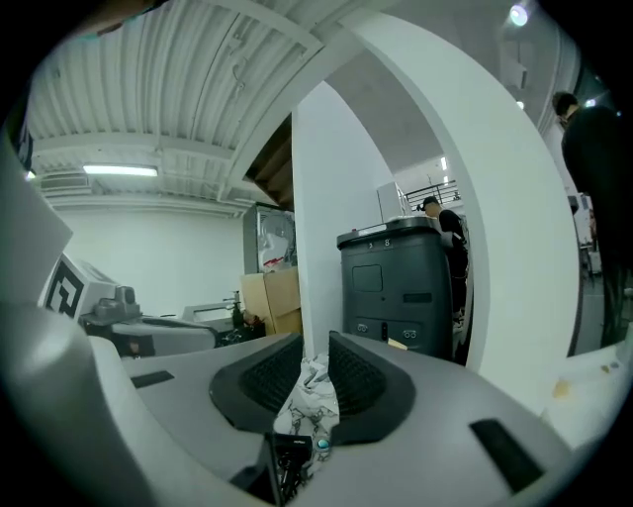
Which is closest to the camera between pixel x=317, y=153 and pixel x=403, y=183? pixel x=317, y=153
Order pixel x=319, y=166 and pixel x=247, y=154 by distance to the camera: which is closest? pixel x=319, y=166
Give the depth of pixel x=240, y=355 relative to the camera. approximately 0.06 metres
